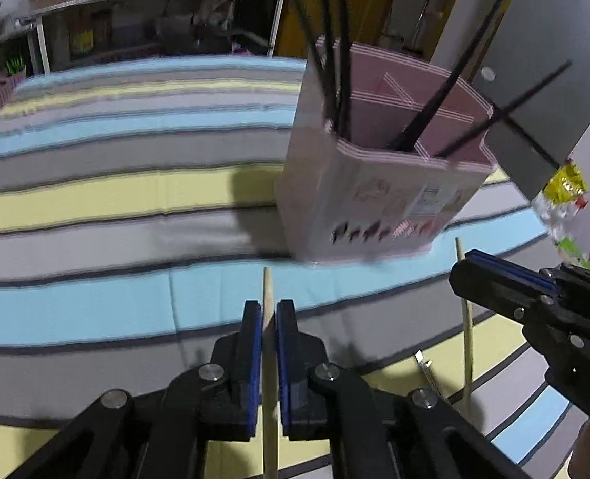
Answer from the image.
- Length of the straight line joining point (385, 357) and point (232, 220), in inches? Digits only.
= 6.3
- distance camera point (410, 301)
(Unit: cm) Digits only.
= 24.8
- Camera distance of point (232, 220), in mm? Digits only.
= 251
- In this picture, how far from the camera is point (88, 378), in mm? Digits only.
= 152
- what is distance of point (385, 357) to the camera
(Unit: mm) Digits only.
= 214
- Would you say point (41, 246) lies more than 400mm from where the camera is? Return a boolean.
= false
